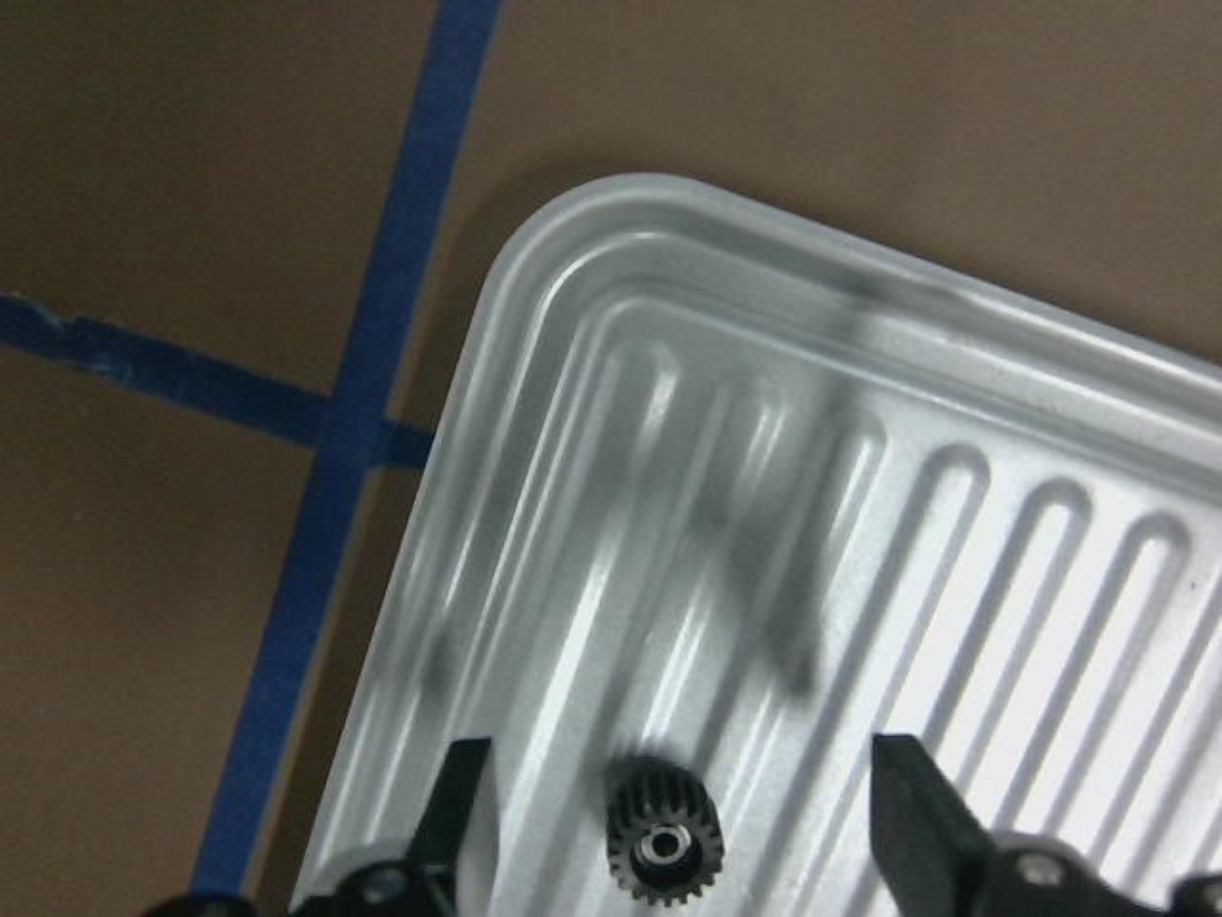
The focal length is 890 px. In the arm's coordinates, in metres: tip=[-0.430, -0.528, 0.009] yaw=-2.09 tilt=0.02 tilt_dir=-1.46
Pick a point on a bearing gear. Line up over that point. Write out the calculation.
Bearing gear: at (663, 831)
Where the gripper would land: (676, 756)
Gap right in the image ≈ -0.003 m
Gap up in the image ≈ -0.011 m
Image right, in the arm's axes = (cos(yaw), sin(yaw)) = (cos(-2.09), sin(-2.09)) = (-0.496, -0.868)
Image up, in the arm's axes = (-sin(yaw), cos(yaw)) = (0.868, -0.496)
Move = gap right × image right + gap up × image up = -0.003 × (-0.496, -0.868) + (-0.011) × (0.868, -0.496) = (-0.008, 0.008) m
Target = tip + move = (-0.430, -0.528) + (-0.008, 0.008) = (-0.438, -0.520) m
Distance to move = √((-0.008)² + 0.008²) = 0.011 m
Lined up before moving (within 0.02 m)? 0.011 < 0.02, so yes
